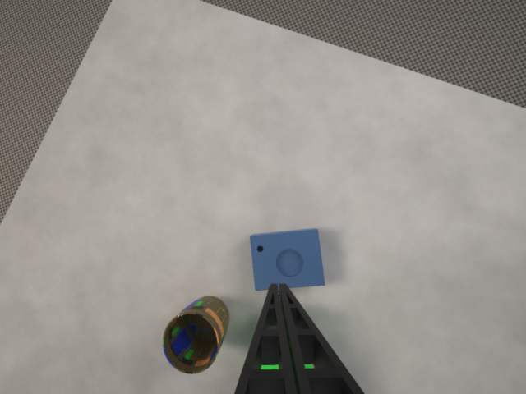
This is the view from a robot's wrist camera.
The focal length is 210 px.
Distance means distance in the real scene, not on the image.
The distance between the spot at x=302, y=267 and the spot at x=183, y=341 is 132mm.
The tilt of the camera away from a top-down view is 8°.
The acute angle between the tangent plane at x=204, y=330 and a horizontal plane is 0°.
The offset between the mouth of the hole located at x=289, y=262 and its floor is 3mm.
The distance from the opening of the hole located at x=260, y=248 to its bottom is 10mm.
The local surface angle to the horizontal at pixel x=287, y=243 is 0°.
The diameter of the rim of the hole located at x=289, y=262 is 26mm.
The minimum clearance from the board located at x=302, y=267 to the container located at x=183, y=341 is 37mm.
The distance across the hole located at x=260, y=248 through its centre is 6mm.
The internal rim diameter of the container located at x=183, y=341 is 46mm.
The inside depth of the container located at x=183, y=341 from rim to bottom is 41mm.
